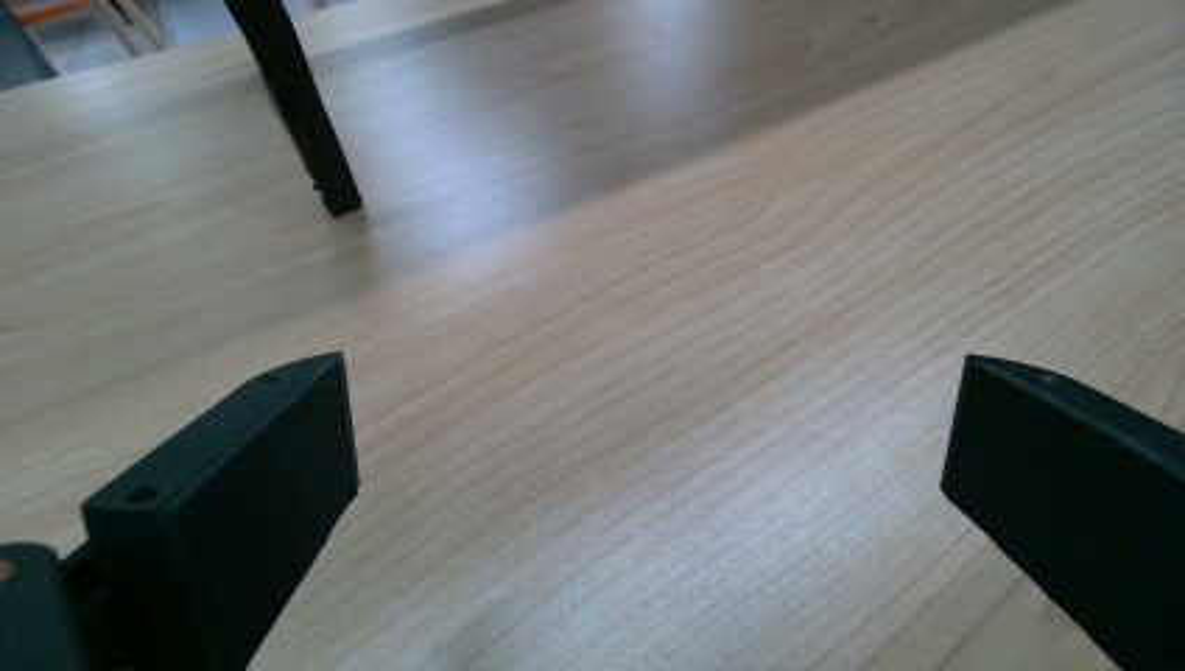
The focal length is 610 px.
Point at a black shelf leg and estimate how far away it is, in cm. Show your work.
Pixel: (300, 107)
Endpoints: (277, 112), (317, 93)
Apparent size = sqrt((317 - 277)**2 + (112 - 93)**2) = 44 px
Real size ~ 1.9 cm
Distance from the camera = focal length * real size / apparent size = 610 * 1.9 / 44 = 26.3 cm
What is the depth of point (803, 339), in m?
0.213
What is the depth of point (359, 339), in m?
0.232
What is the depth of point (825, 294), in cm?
22.7
